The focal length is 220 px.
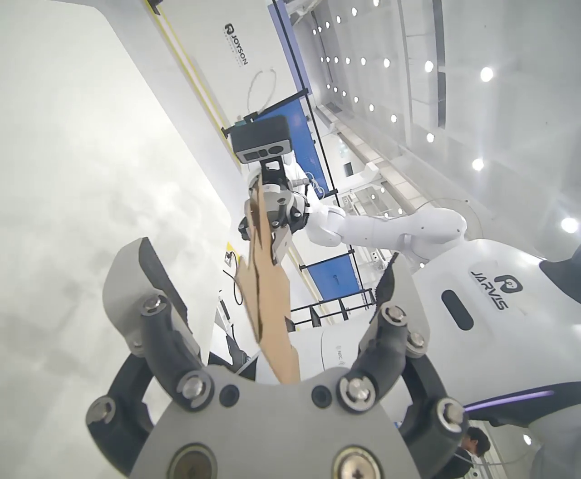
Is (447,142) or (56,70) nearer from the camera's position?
(56,70)

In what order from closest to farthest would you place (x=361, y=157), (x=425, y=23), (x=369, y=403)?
(x=369, y=403) < (x=425, y=23) < (x=361, y=157)

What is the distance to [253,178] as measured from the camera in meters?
0.354

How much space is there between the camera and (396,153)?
5.730 m

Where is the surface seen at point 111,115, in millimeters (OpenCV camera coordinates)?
(-295, -228, 367)

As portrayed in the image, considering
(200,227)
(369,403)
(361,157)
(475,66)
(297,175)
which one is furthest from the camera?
(361,157)

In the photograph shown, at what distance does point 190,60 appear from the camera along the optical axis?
90.91 inches

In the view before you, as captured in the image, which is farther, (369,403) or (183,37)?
(183,37)

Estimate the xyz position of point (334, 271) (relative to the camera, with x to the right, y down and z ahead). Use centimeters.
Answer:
(97.8, 48.2, 375.3)

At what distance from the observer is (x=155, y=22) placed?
2.012m

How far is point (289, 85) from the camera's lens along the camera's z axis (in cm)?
243.8

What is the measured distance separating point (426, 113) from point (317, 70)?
3721 mm

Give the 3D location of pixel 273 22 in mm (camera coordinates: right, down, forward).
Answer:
(-37, -2250, 2082)

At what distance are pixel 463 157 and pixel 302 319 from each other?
4415mm

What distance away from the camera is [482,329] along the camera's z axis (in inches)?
11.39

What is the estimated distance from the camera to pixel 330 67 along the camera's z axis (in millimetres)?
6302

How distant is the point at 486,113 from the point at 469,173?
1.135 m

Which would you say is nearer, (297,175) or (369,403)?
(369,403)

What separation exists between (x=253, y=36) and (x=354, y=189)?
471.8 cm

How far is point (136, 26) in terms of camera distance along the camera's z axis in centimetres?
170.4

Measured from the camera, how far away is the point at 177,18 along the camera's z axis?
6.762 feet

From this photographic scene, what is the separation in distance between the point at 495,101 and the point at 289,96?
3.348 metres

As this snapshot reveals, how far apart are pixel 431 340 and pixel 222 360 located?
724 millimetres
